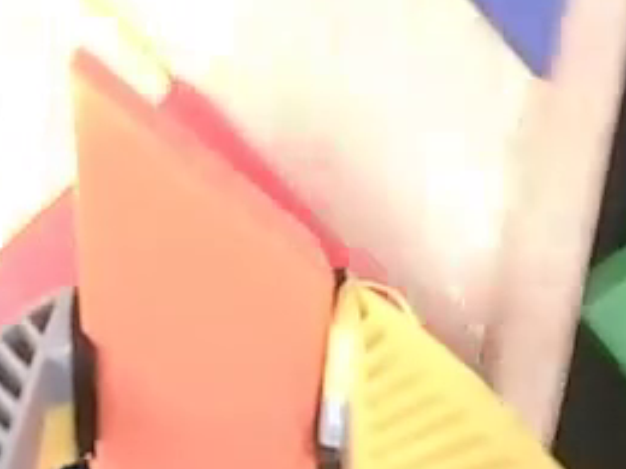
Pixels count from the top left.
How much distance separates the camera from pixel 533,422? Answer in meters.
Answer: It's roughly 0.180 meters from the lens.
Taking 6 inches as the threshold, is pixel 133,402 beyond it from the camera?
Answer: No.
